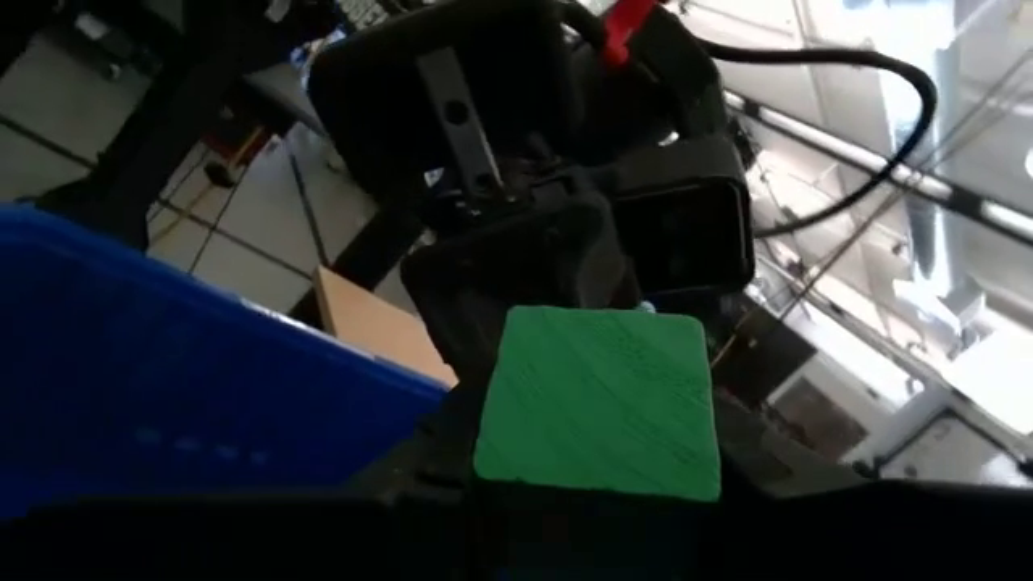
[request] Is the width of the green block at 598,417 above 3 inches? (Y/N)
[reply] N.
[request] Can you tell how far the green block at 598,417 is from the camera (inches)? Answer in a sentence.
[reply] It's roughly 2.8 inches from the lens.
